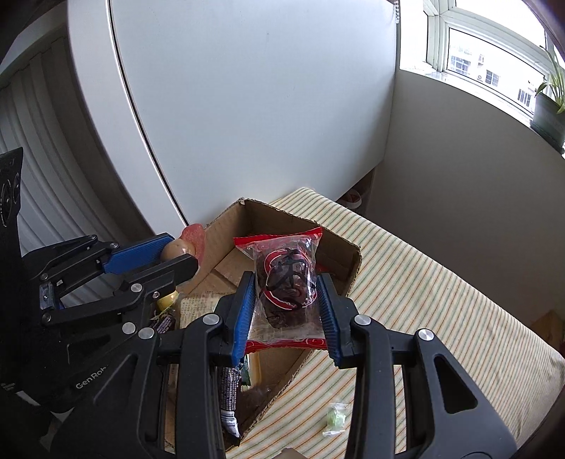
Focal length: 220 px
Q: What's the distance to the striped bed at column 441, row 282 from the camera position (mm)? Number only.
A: 223
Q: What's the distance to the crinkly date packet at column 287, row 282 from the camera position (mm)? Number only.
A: 102
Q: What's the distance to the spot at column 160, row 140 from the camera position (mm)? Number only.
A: 179
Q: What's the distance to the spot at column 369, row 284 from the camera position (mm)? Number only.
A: 242
